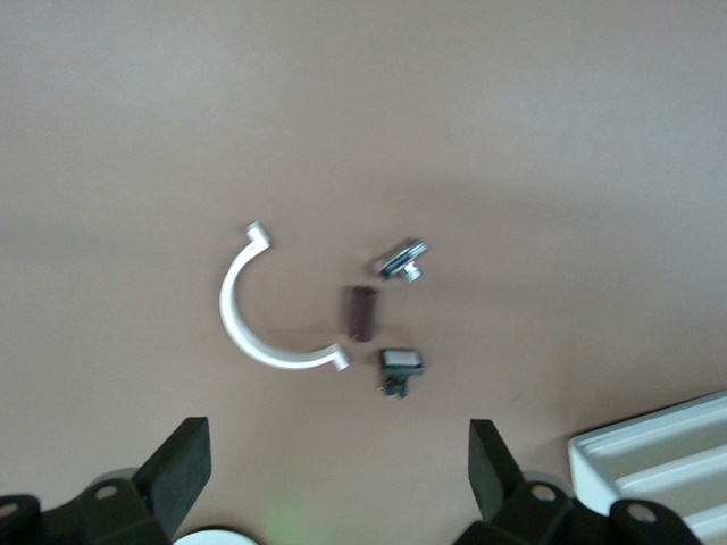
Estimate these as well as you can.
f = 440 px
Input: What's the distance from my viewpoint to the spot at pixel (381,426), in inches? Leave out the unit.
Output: 23.3
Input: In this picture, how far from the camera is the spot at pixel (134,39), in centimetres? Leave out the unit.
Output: 41.1
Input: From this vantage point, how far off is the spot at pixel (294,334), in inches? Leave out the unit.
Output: 21.0
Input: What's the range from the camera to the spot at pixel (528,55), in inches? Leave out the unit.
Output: 17.8
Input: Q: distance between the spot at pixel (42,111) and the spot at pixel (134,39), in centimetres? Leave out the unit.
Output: 11.6
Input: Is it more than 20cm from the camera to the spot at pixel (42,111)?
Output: Yep
